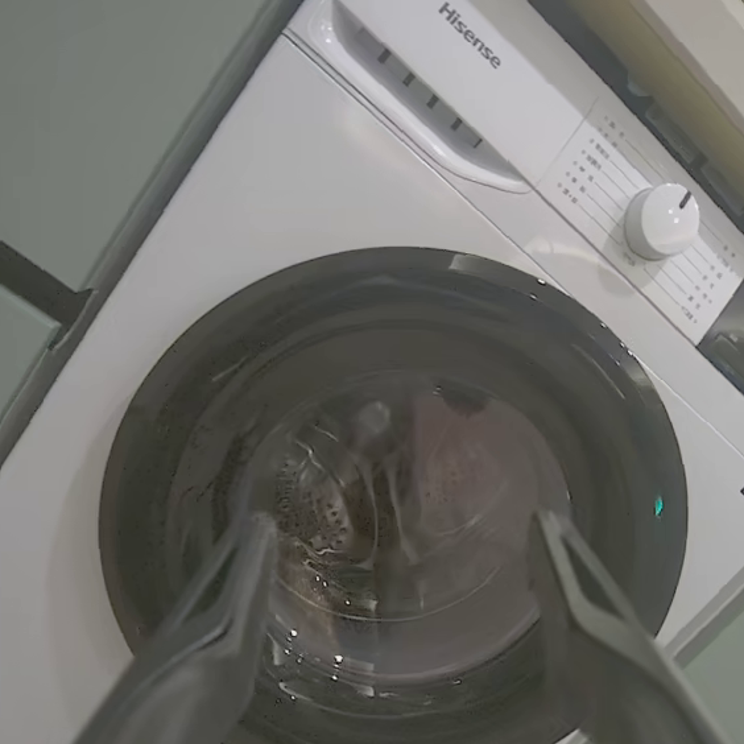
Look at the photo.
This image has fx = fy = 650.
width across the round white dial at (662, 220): 2.5 in
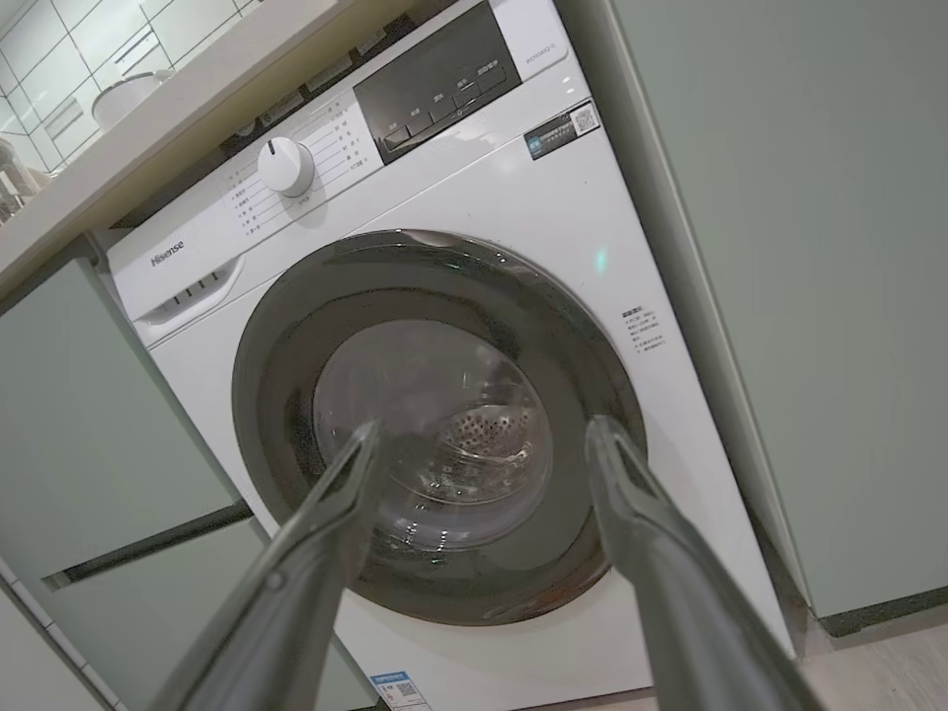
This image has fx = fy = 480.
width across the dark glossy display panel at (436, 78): 3.3 in
